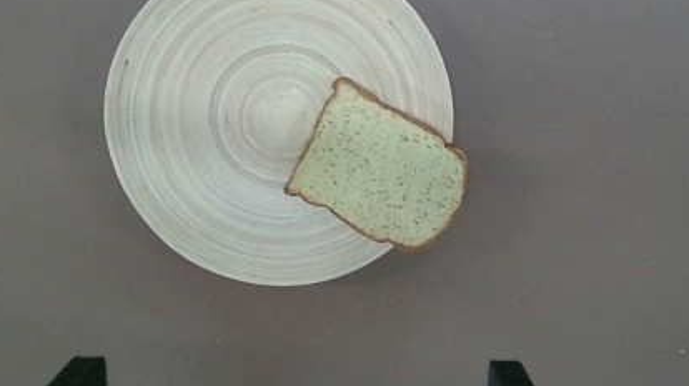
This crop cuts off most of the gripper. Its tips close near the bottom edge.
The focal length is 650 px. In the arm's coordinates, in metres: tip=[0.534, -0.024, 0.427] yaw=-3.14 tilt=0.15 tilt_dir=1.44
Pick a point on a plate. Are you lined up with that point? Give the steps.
Plate: at (230, 59)
Going straight down, the gripper lands at: (337, 91)
Error right in the image: about -0.094 m
Error up in the image: about 0.029 m
Image right, in the arm's axes = (cos(yaw), sin(yaw)) = (cos(-3.14), sin(-3.14)) = (-1.000, -0.002)
Image up, in the arm's axes = (-sin(yaw), cos(yaw)) = (0.002, -1.000)
Move = error right * image right + error up * image up = -0.094 * (-1.000, -0.002) + 0.029 * (0.002, -1.000) = (0.094, -0.029) m
New position = tip + move = (0.534, -0.024) + (0.094, -0.029) = (0.628, -0.053) m
Distance to move = sqrt(0.094^2 + (-0.029)^2) = 0.098 m
Lined up (within 0.02 m)? 0.098 >= 0.02, so no
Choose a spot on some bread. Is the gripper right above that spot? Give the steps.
Bread: at (378, 167)
Going straight down, the gripper lands at: (337, 91)
Error right in the image: about 0.035 m
Error up in the image: about -0.062 m
Image right, in the arm's axes = (cos(yaw), sin(yaw)) = (cos(-3.14), sin(-3.14)) = (-1.000, -0.002)
Image up, in the arm's axes = (-sin(yaw), cos(yaw)) = (0.002, -1.000)
Move = error right * image right + error up * image up = 0.035 * (-1.000, -0.002) + (-0.062) * (0.002, -1.000) = (-0.035, 0.062) m
New position = tip + move = (0.534, -0.024) + (-0.035, 0.062) = (0.499, 0.038) m
Distance to move = sqrt((-0.035)^2 + 0.062^2) = 0.071 m
Lined up (within 0.02 m)? 0.071 >= 0.02, so no
